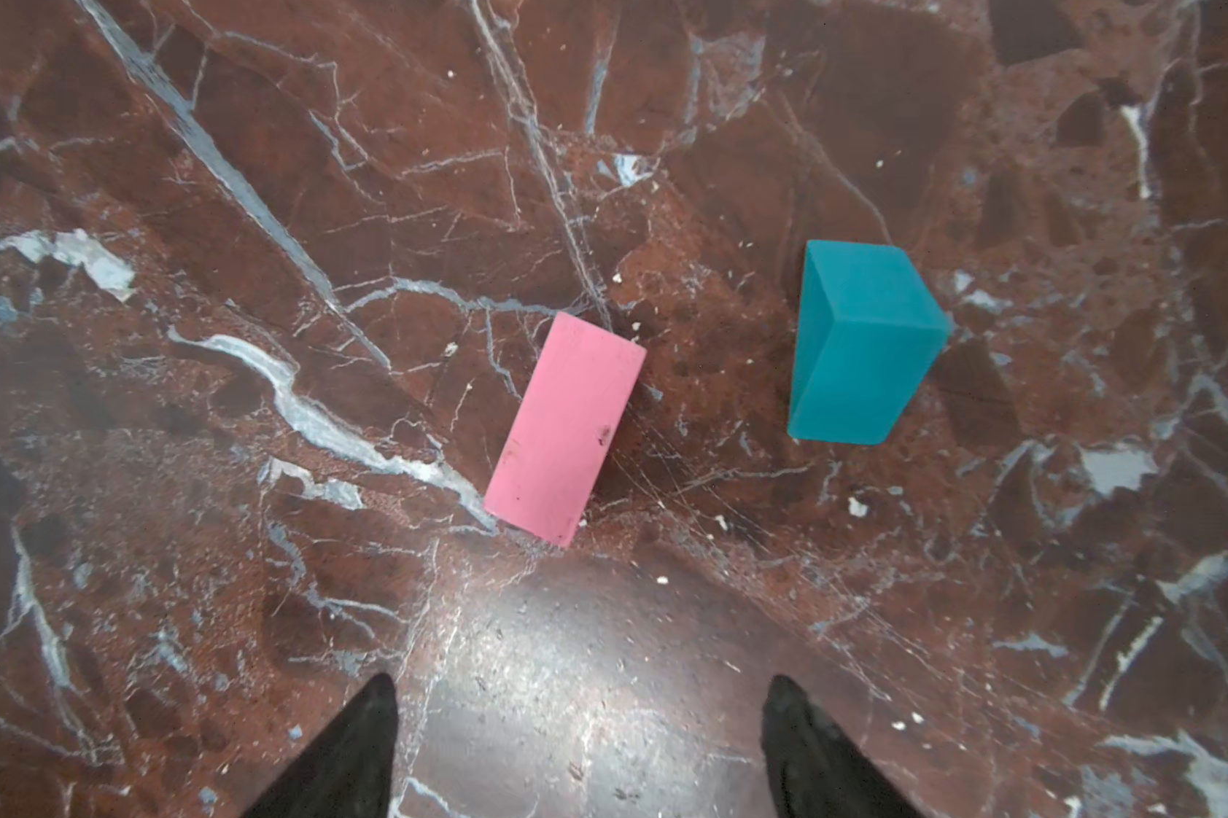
From this photo, how wide is the pink block in mm?

around 29 mm

Measure the pink block for me, longest side. Give it in mm.

around 60 mm

Estimate the real-world distance between the bench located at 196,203 and the pink block located at 568,429. Give it in mm.

around 147 mm

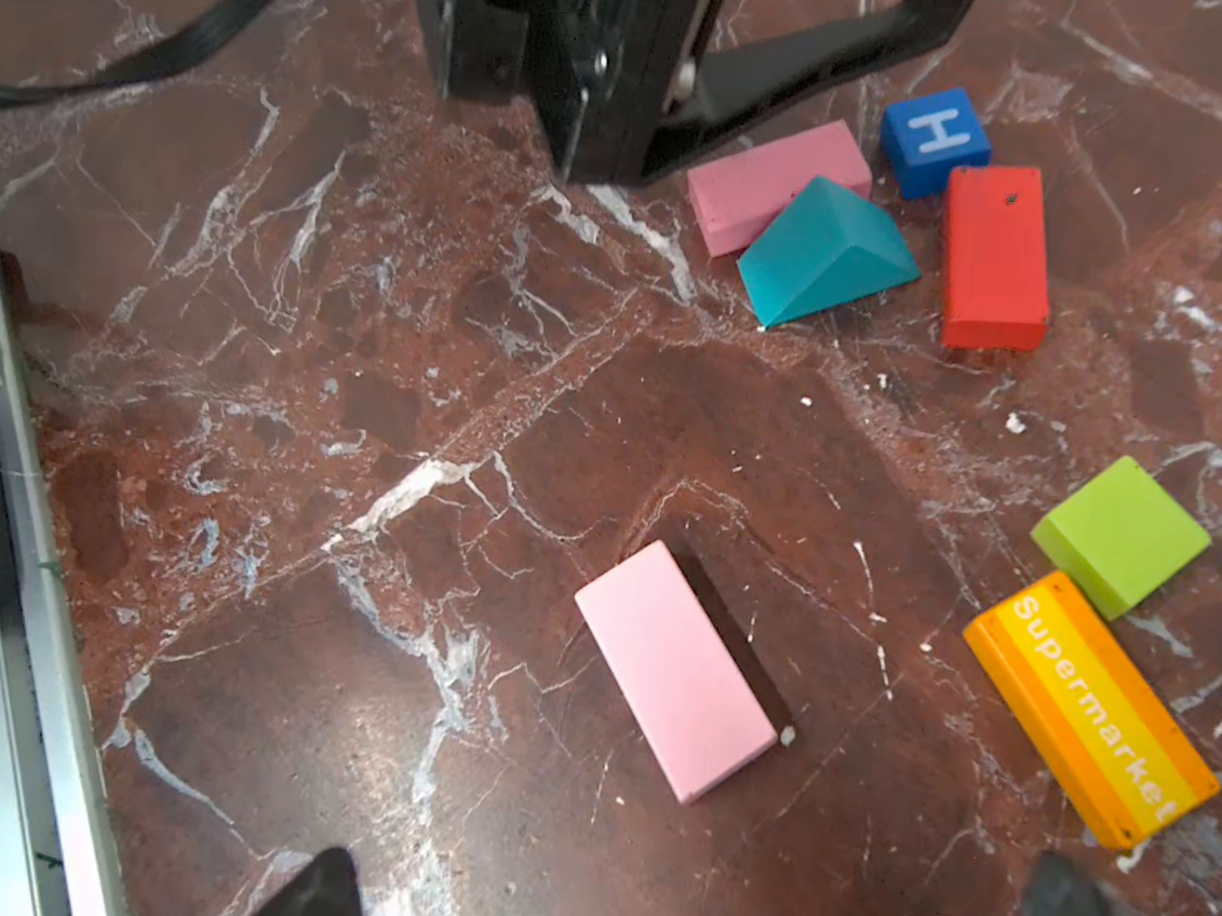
From this photo, how wide is the flat pink block in mm?

around 29 mm

Measure the flat pink block for me, longest side. Give it in mm.

around 60 mm

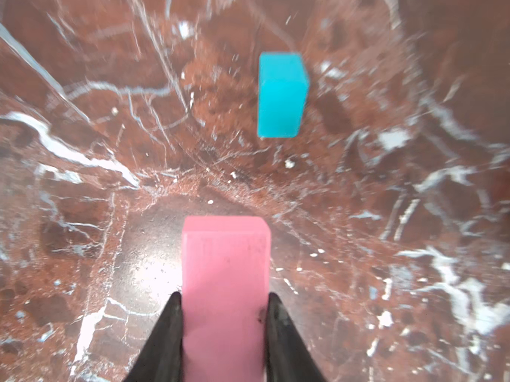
From this photo, how wide is the teal block located at 281,94 in mm?

around 32 mm

